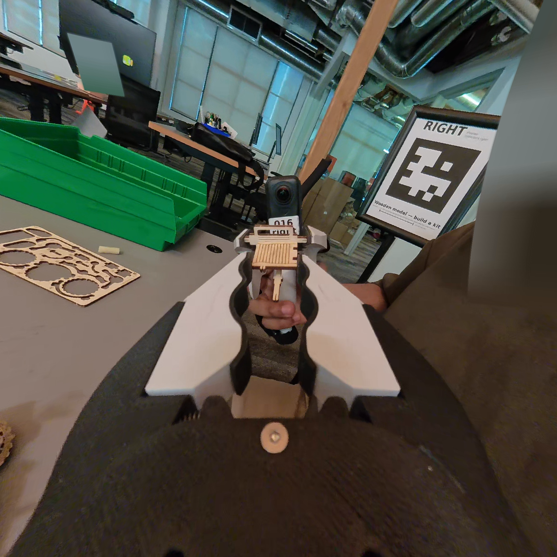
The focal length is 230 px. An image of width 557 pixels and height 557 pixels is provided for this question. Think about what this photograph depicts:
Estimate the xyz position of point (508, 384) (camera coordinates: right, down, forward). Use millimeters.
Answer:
(163, 75, 166)

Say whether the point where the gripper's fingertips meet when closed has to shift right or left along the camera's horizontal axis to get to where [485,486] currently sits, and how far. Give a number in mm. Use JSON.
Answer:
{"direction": "right", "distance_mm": 41}

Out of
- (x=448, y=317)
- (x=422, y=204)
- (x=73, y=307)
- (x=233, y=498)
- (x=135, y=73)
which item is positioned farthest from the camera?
(x=135, y=73)

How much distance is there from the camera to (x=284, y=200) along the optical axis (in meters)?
0.295

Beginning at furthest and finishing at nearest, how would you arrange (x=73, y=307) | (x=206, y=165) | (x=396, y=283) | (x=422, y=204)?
(x=206, y=165) → (x=422, y=204) → (x=396, y=283) → (x=73, y=307)

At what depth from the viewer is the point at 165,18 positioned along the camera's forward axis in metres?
4.886

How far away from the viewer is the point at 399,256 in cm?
275.2

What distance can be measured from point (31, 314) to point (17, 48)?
19.810ft

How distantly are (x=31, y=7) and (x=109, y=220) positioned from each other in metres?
7.604

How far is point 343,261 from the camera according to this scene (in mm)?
3536

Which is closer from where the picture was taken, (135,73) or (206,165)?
(206,165)

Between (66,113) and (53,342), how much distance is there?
5.232 m

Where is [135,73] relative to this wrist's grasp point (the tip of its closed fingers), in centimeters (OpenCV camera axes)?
(-281.1, -401.6, 443.6)

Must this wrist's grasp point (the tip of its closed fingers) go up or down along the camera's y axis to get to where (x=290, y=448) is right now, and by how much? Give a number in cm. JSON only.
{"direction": "down", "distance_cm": 5.0}

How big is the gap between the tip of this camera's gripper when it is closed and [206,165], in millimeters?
1642

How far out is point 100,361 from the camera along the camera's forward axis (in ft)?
0.722

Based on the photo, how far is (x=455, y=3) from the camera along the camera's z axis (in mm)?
2086

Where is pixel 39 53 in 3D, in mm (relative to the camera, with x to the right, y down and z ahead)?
(-4205, -3965, 4118)

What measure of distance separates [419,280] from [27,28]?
793.6 centimetres

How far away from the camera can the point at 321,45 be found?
169.15 inches

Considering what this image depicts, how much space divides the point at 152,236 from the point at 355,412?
0.422m

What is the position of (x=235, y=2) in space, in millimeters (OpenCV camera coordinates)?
(-835, -5391, 4560)

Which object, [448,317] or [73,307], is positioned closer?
[448,317]

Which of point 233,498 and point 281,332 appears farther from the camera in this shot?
point 281,332

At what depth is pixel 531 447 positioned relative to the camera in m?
0.141

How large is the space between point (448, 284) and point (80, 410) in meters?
0.363

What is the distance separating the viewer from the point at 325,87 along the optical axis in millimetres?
4975
